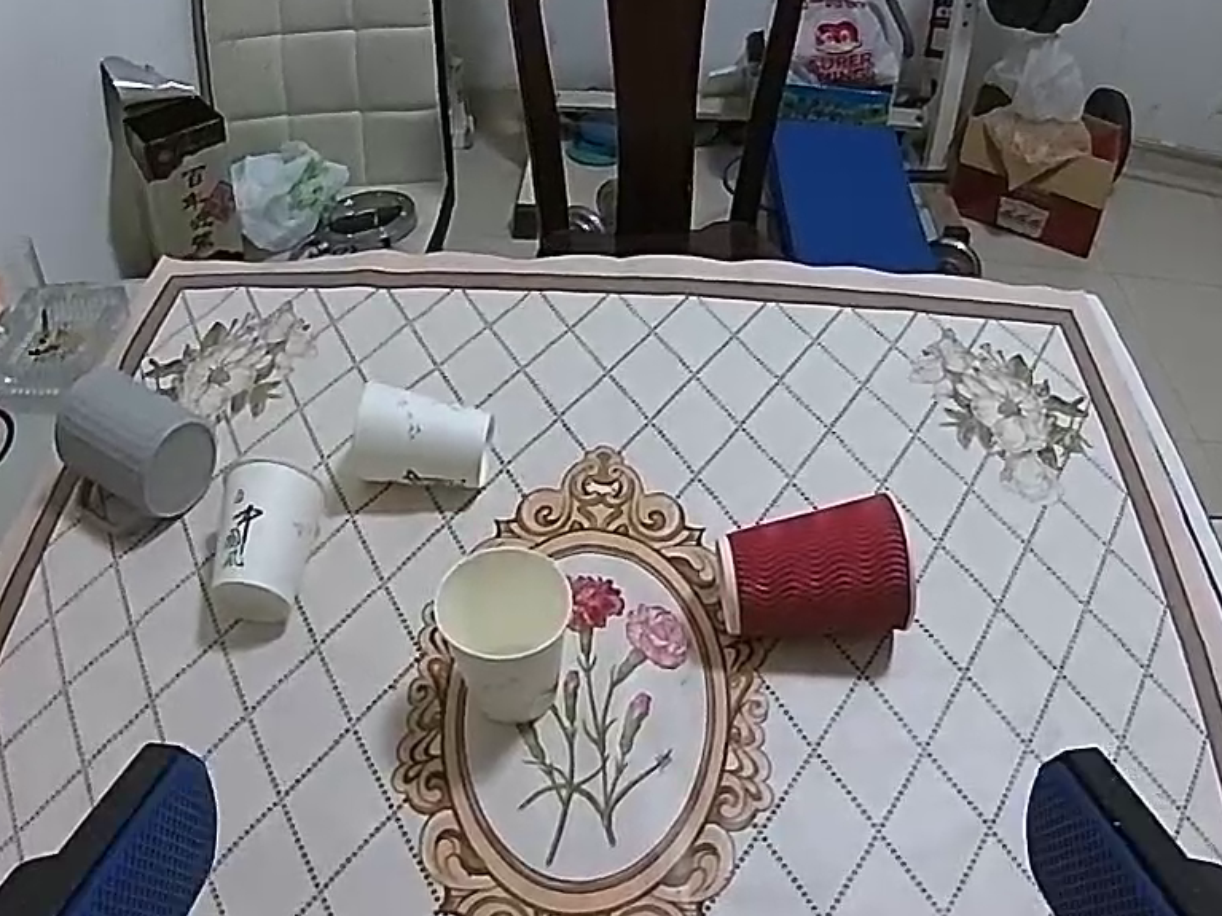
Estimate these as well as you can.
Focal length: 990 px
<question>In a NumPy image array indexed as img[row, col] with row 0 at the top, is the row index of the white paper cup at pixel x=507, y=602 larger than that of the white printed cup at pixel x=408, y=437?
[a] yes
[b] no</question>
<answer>a</answer>
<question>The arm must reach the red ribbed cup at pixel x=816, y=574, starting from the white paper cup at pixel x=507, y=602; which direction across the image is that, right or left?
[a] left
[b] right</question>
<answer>b</answer>
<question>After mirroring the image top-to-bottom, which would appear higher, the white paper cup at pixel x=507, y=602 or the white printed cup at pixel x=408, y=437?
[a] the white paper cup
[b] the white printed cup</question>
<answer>a</answer>
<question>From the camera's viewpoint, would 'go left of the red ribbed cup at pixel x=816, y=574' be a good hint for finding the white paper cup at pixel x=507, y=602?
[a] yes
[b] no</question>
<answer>a</answer>
